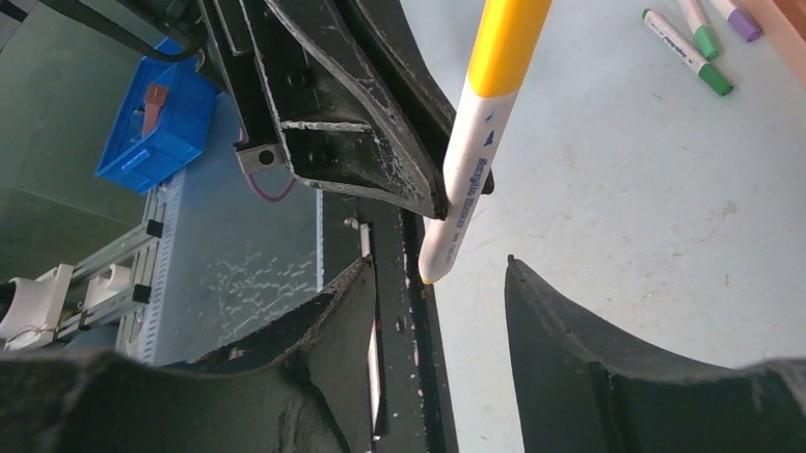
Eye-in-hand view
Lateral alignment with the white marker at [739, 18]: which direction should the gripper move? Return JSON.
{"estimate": "right"}
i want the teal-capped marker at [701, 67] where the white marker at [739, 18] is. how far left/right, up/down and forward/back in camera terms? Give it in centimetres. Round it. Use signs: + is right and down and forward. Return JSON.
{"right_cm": 3, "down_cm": -4, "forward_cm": 0}
